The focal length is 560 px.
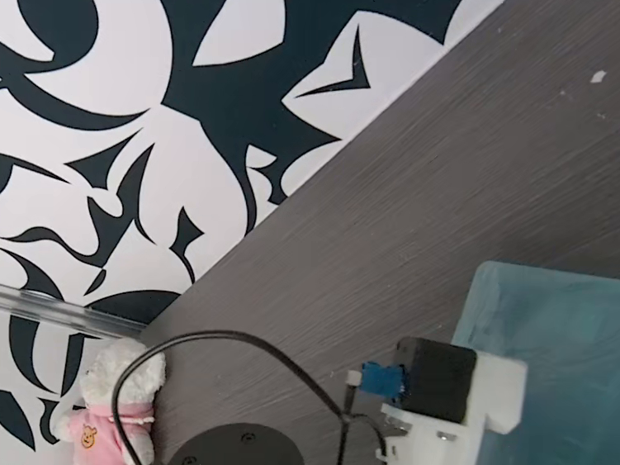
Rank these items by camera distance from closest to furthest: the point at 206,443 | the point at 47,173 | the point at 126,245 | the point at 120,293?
the point at 206,443 < the point at 47,173 < the point at 126,245 < the point at 120,293

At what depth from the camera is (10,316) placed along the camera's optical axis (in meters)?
0.851

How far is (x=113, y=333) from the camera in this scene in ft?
3.098

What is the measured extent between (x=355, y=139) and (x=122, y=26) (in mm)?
247

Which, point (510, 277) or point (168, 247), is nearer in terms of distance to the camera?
point (510, 277)

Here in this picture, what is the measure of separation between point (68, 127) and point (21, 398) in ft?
1.538

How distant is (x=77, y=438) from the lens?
0.758 metres

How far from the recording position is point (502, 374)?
26.0 cm

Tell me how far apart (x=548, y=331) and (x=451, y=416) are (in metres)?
0.151

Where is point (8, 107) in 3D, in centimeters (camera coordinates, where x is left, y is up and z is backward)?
(32.4, 13.2, -55.8)

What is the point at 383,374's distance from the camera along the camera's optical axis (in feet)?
0.900

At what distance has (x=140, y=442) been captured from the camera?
72.5 cm

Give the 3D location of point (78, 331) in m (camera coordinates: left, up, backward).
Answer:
(0.414, -0.162, -0.923)

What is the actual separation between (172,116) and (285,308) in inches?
8.95

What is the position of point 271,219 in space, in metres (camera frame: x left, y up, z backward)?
(0.052, 0.014, -0.688)

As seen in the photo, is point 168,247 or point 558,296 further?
point 168,247

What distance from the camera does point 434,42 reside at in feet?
1.852

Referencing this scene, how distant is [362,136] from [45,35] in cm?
31.6

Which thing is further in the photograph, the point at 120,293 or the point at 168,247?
the point at 120,293

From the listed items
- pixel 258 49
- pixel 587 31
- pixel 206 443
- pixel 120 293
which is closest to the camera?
pixel 206 443

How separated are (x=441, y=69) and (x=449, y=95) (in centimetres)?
2.8

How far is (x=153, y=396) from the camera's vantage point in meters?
0.768

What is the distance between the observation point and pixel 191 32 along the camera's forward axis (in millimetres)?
527
